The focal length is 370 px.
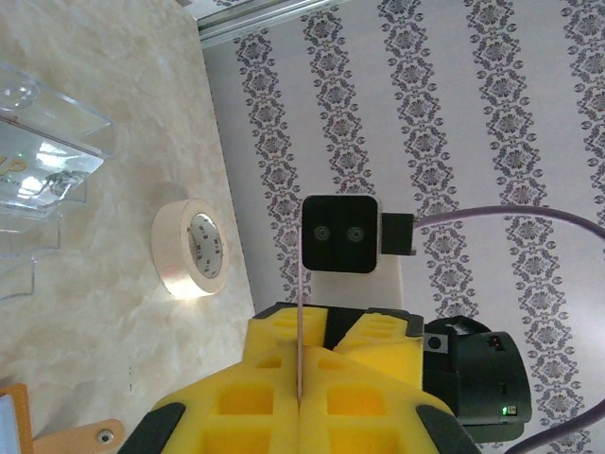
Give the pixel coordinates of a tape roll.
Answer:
(189,248)

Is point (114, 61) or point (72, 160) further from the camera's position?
point (114, 61)

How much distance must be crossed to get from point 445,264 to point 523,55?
0.358 m

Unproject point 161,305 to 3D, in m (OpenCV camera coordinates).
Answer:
(-0.145, 0.081, 0.397)

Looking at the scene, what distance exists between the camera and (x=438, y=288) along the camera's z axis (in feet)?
2.131

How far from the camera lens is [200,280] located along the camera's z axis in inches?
16.37

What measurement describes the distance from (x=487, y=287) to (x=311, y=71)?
0.488 m

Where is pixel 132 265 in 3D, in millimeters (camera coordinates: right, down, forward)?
(-161, 35, 365)

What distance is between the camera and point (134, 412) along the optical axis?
0.330 meters

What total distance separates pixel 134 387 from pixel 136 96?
1.021ft

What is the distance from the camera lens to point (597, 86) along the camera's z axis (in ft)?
1.863

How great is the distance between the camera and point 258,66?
690 millimetres

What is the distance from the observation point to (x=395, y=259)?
0.198m

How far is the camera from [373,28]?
63.8 centimetres

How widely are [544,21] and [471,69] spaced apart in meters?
0.122

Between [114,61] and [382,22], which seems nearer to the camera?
[114,61]

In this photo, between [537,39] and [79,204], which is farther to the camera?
[537,39]

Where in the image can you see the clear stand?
(38, 161)

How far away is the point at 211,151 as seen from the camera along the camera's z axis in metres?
0.594

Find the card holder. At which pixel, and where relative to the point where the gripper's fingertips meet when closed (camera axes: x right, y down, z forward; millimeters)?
[66,437], offset (-154, 104, 151)
